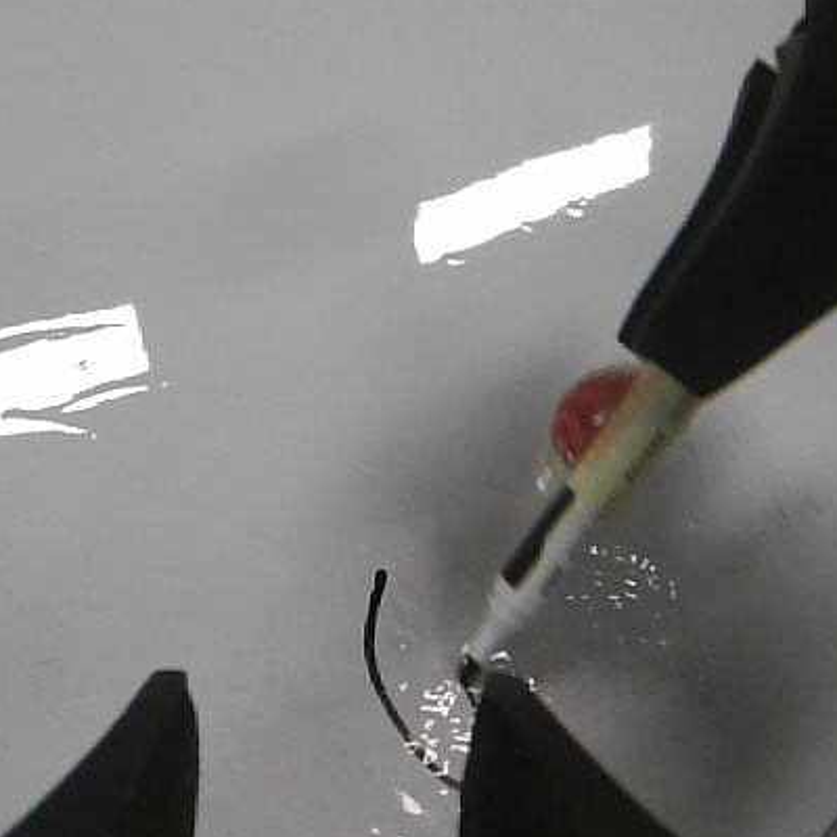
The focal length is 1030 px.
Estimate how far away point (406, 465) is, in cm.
29.2
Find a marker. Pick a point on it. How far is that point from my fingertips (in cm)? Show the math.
Where the fingertips would meet: pixel (328, 745), depth: about 11.6 cm
Marker: pixel (658, 409), depth: about 23.2 cm
Forward = object depth - fingertip depth = 23.2 - 11.6 = 11.6 cm
Right of the fingertips: about 7.4 cm
Down from the fingertips: about -4.3 cm
Distance = sqrt(forward^2 + right^2 + down^2) = sqrt(11.6^2 + 7.4^2 + (-4.3)^2) = 14.4 cm
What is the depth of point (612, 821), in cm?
8.3
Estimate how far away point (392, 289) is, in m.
0.324
